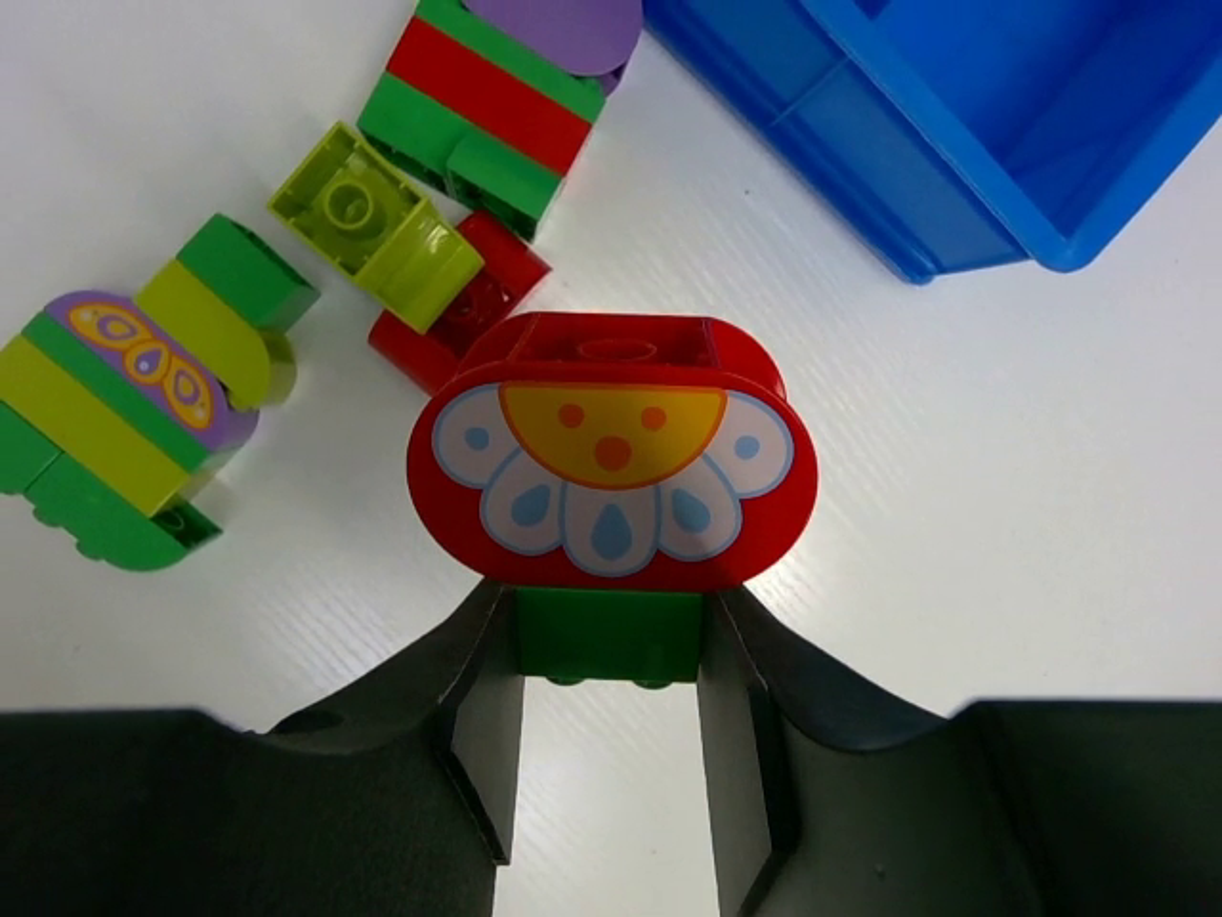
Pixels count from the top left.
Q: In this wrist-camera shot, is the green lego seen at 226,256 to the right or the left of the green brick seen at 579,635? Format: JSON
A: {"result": "left"}
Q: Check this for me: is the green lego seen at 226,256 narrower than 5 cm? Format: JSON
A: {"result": true}
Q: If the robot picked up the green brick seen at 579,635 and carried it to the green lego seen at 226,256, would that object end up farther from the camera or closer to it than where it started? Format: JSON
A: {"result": "farther"}
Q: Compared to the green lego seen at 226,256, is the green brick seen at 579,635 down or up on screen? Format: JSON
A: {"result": "down"}
